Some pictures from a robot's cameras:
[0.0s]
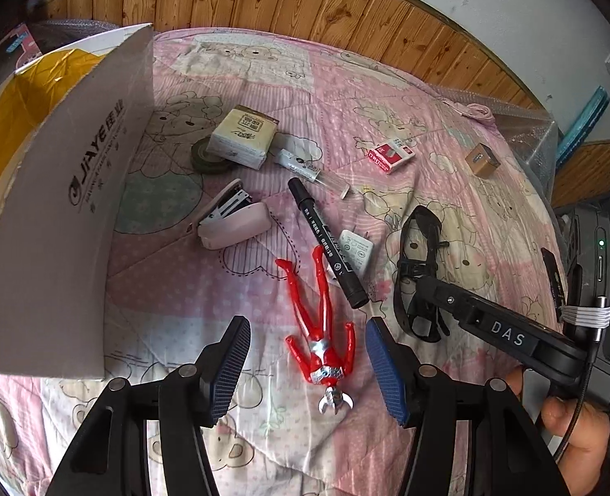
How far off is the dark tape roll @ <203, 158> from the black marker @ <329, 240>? 14.3 cm
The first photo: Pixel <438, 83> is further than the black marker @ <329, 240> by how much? 32.3 cm
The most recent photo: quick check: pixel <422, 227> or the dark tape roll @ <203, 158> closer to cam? the dark tape roll @ <203, 158>
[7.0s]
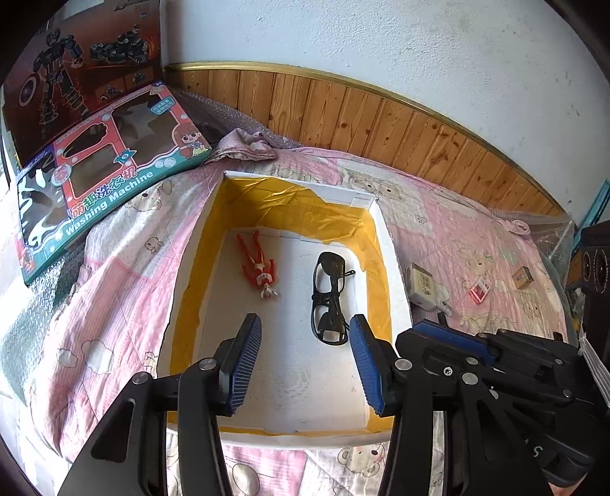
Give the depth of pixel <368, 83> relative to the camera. 44.9 cm
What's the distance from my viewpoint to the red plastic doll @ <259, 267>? 33.8 cm
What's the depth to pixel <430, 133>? 51.6 cm
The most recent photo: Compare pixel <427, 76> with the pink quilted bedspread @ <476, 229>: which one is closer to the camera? pixel <427, 76>
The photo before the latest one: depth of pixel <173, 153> 22.3 cm
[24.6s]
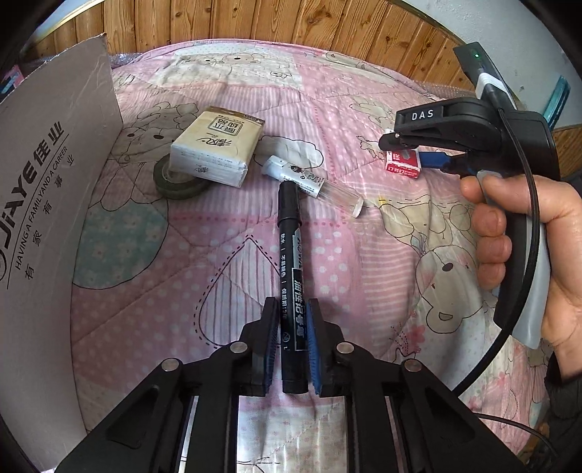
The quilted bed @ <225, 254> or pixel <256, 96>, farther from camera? pixel <256, 96>
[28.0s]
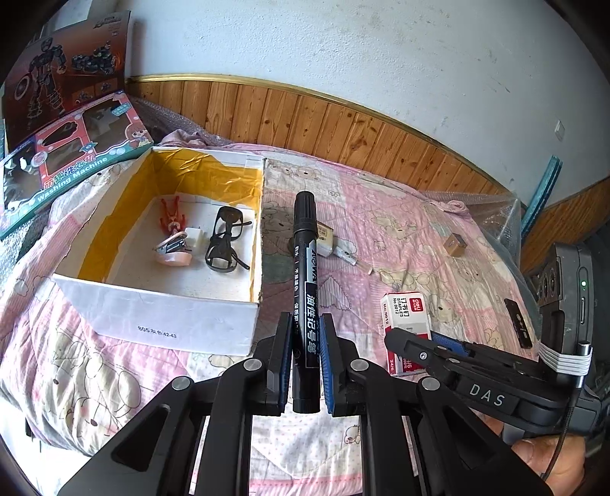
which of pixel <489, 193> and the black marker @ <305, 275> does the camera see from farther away pixel <489, 193>
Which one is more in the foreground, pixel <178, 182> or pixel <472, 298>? pixel <178, 182>
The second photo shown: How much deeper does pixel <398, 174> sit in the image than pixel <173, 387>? 54.9 cm
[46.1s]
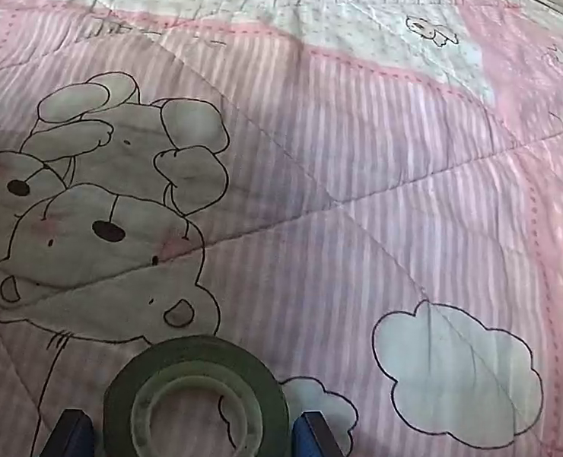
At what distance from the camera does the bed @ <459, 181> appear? 18.7 cm
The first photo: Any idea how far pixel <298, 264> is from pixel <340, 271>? 3.9 cm
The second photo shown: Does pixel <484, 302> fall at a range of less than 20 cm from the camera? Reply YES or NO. NO
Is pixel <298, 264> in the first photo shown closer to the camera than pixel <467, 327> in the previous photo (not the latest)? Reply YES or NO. YES
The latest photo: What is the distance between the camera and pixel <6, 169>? 14.9 cm
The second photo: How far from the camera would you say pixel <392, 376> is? 7.6 cm
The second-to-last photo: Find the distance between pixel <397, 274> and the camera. 44.8 cm
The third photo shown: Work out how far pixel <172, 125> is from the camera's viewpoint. 18.1 cm
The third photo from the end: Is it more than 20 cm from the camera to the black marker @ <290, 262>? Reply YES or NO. NO
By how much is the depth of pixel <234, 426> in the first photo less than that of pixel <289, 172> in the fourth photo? 49.6 cm
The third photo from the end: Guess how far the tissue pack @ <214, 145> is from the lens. 13.0 cm
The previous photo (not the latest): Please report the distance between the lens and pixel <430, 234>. 62.3 cm
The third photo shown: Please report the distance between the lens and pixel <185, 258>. 12.7 cm
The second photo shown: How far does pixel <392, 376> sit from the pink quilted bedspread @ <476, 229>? 71.7 cm
